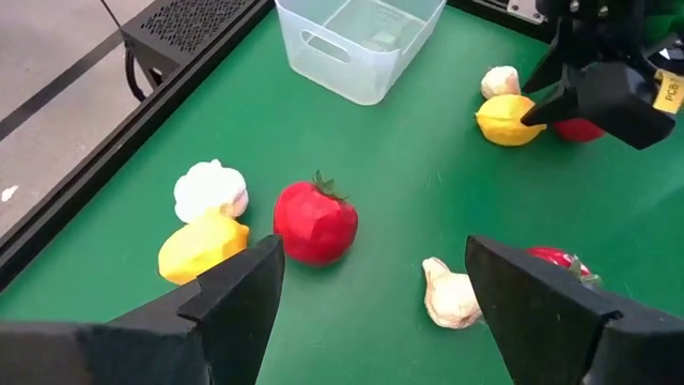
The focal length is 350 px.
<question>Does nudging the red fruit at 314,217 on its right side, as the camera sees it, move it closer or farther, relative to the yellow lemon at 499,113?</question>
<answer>farther</answer>
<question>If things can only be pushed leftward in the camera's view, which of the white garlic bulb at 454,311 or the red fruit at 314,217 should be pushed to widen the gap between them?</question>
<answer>the red fruit</answer>
